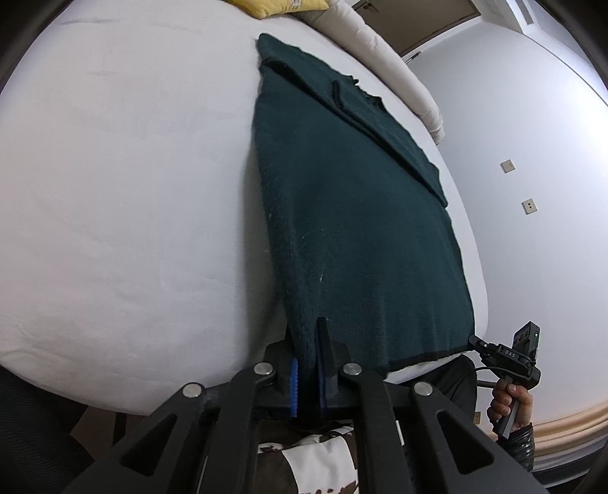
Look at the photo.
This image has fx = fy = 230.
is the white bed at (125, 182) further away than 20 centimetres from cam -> no
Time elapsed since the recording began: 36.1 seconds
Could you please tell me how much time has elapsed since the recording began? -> 36.1 seconds
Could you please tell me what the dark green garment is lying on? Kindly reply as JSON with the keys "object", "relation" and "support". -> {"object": "dark green garment", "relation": "on", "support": "white bed"}
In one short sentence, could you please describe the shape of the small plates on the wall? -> The small plates on the wall are square.
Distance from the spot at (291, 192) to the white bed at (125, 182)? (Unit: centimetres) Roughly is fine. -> 11 centimetres
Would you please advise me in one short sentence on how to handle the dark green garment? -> Please grip it gently by its edges and move it slowly so that the fabric doesn't stretch or bunch up.
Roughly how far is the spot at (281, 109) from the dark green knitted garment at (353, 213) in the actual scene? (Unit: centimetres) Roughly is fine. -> 12 centimetres
